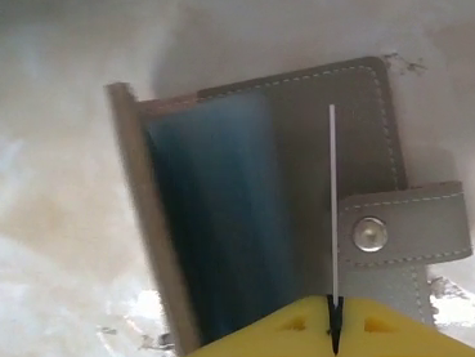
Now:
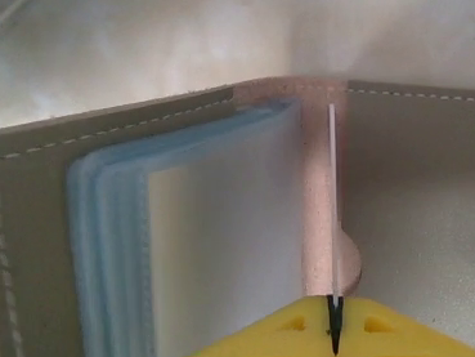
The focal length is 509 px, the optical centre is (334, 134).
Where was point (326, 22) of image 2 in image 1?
[249, 54]
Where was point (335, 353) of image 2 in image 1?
on the gripper
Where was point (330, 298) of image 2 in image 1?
on the gripper
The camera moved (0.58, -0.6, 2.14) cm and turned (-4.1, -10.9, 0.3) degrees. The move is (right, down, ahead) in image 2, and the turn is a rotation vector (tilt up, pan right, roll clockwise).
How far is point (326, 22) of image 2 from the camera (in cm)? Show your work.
Same point in image 1: (249, 54)
Lens distortion: small
Without the rotation = (249, 54) rotated by (4.1, 10.9, -0.3) degrees = (346, 18)
Shift in x = 346 - 326 = 20 px
Pixels from centre = 346 - 334 = 12 px
Depth = (focal length · move right - pixels from centre · move ahead) / shift = (509 · 0.58 - 12 · 2.14) / 20 = (295.22 - 25.68) / 20 = 269.54 / 20 = 13.5 cm
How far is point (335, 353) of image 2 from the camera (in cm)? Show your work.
Same point in image 1: it moves with the camera, so can't triangulate
Estimated depth ≈ 7.0 cm
